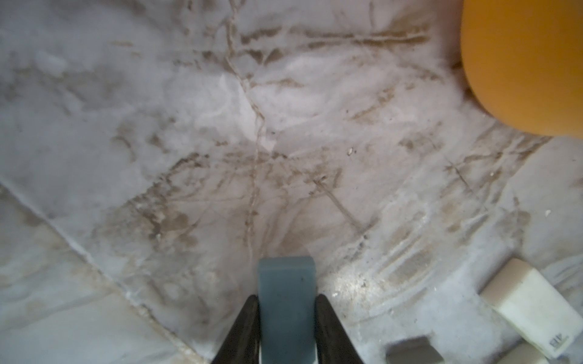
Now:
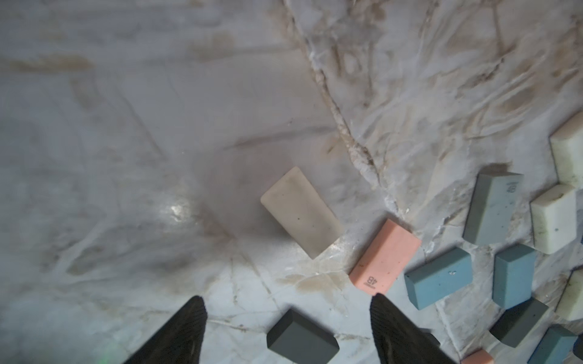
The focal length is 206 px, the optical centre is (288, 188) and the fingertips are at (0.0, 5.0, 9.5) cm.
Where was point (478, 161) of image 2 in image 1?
[381, 342]
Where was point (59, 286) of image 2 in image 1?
out of view
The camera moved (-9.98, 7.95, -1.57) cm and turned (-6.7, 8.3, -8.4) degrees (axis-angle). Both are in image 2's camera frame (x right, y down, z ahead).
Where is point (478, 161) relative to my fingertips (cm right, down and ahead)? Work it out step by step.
In image 1: (381, 342)
Lens distortion: small
With the camera's turn undone = (381, 342) rotated by (6.7, -8.3, 8.4) degrees = (323, 310)
Parallax in x = 323 − 478 = -155 px
Pixels from centre = 323 − 288 = 35 px
Depth = (focal length × move right − pixels from centre × move ahead) ÷ parallax = (206 × (-9.98) − 35 × (-1.57)) ÷ (-155) = (-2055.88 − (-54.95)) ÷ (-155) = -2000.93 ÷ (-155) = 12.9 cm
Right of the camera = (x − centre x) × depth ÷ focal length = (478 − 288) × 12.9 ÷ 206 = 11.9 cm
Down from the camera = (y − centre y) × depth ÷ focal length = (161 − 188) × 12.9 ÷ 206 = -1.7 cm
Offset = (right, down, depth) − fingertips = (11.9, -1.7, 12.9) − (0.0, 5.0, 9.5) = (11.9, -6.7, 3.4) cm
Between the fingers? no
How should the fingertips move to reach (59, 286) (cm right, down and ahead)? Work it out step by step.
In image 1: out of view, so can't triangulate
Estimated depth ≈ 10.4 cm
Right of the camera ≈ -11.6 cm
Down from the camera ≈ 4.6 cm
Offset = (right, down, depth) − fingertips = (-11.6, 4.6, 10.4) − (0.0, 5.0, 9.5) = (-11.6, -0.4, 0.9) cm
Between the fingers? no
